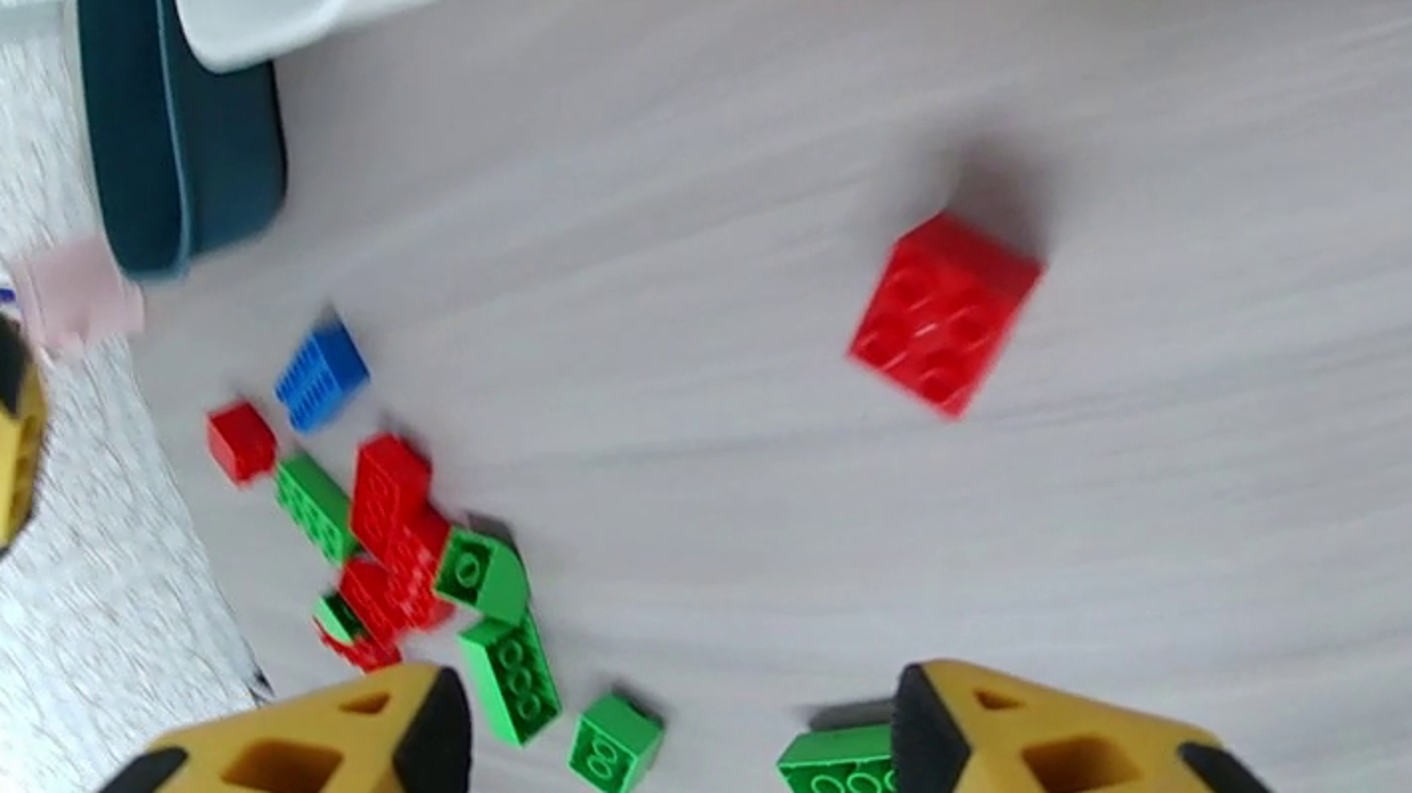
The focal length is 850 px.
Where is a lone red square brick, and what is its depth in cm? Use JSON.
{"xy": [943, 311], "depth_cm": 17.7}
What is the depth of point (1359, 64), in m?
0.140
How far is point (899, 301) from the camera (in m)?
0.182
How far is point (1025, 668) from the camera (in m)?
0.229
